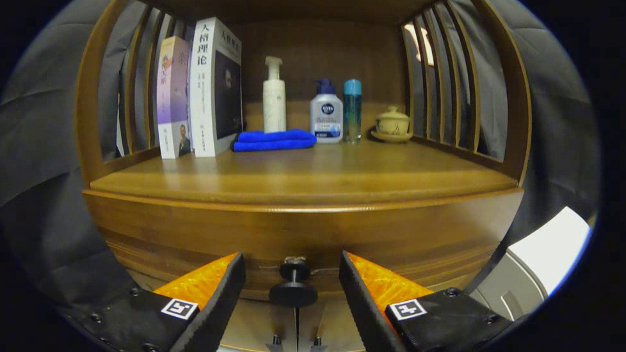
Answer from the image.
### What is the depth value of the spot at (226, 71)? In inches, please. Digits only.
12

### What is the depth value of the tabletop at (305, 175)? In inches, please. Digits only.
8

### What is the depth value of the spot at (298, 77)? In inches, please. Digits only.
17

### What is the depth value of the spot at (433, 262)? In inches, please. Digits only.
7

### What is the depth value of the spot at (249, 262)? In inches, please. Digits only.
6

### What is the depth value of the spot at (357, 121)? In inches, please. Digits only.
15

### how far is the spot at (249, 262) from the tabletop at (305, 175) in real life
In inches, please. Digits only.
4

